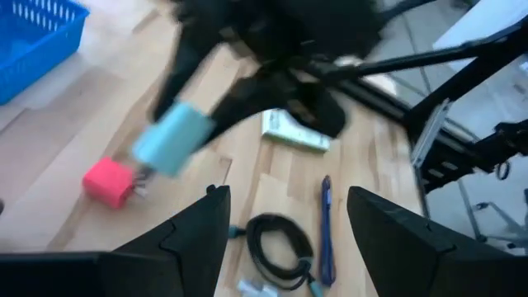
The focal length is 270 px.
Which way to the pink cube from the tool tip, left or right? left
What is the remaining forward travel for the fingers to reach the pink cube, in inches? 5.0 inches
